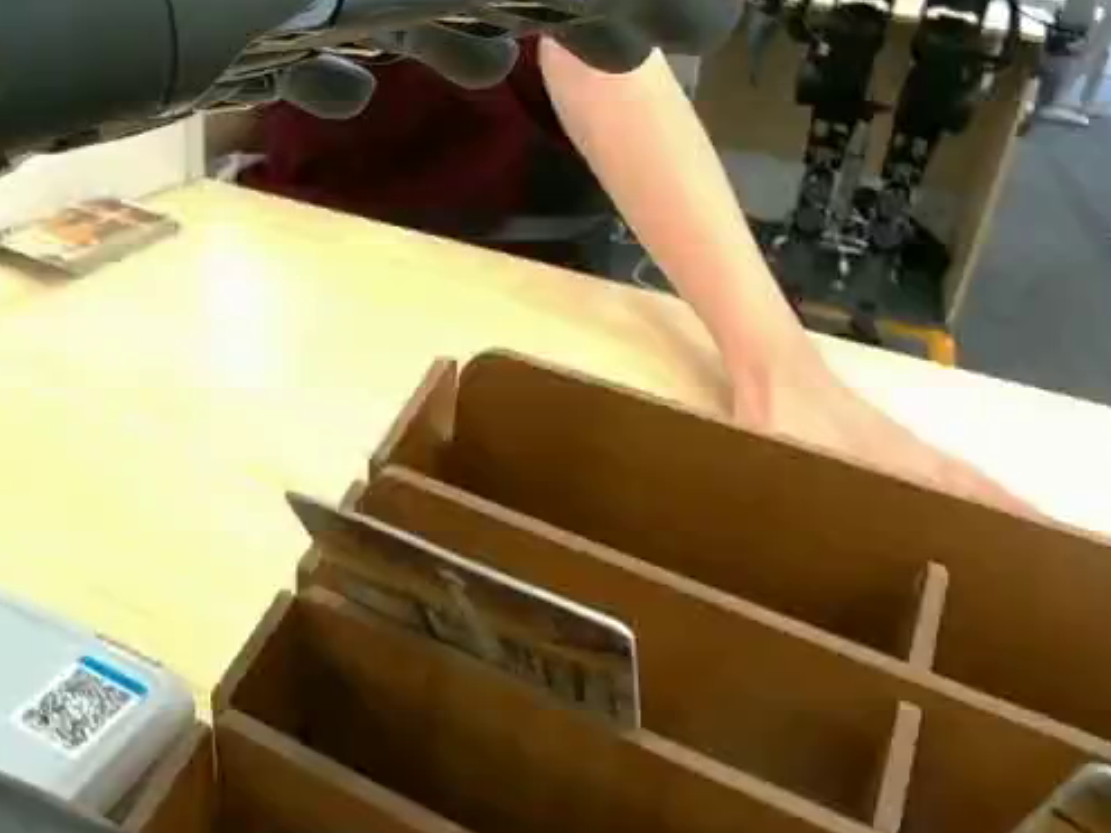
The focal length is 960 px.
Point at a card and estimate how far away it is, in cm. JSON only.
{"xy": [554, 641], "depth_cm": 12.9}
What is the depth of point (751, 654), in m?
0.15
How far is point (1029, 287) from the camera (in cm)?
224.9
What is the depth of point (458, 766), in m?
0.16
